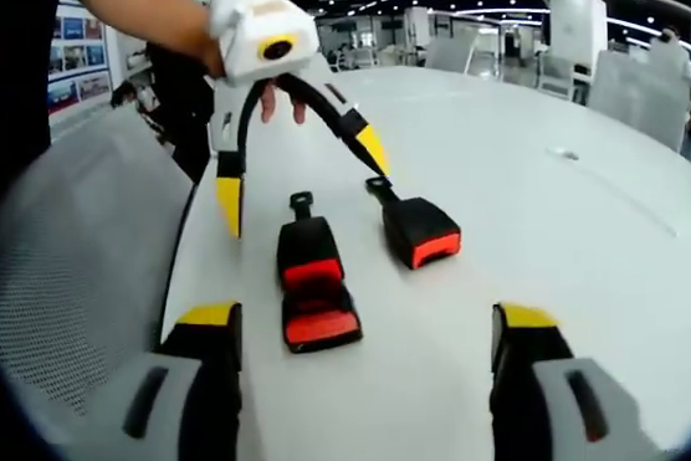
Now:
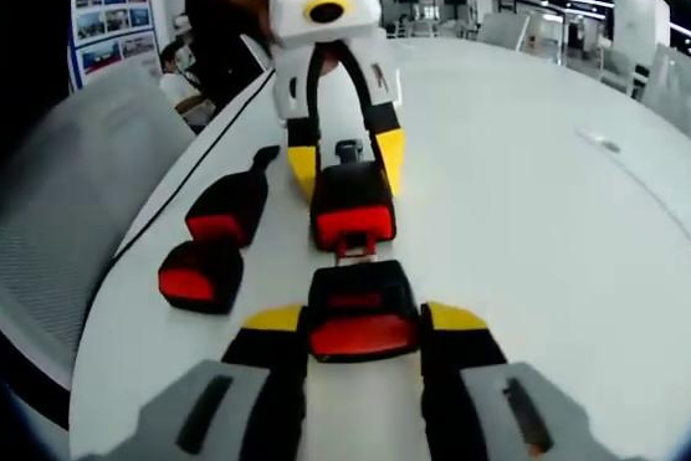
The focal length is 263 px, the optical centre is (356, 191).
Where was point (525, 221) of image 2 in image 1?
[525, 222]
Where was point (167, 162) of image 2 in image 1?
[178, 212]
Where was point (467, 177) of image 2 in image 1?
[475, 197]
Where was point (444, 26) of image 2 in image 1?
[383, 52]
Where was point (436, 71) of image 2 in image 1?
[405, 105]
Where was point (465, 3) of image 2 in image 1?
[402, 26]
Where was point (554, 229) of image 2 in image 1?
[545, 223]
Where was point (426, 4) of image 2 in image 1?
[364, 31]
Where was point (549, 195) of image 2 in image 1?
[534, 201]
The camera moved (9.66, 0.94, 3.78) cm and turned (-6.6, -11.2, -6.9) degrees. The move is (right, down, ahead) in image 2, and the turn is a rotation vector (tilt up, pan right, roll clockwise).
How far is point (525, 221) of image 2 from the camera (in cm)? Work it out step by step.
Same point in image 1: (525, 222)
Lens distortion: too large to triangulate
Estimated depth ≈ 16.7 cm
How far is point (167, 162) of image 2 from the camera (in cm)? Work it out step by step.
Same point in image 1: (178, 212)
Lens distortion: too large to triangulate
Estimated depth ≈ 32.0 cm
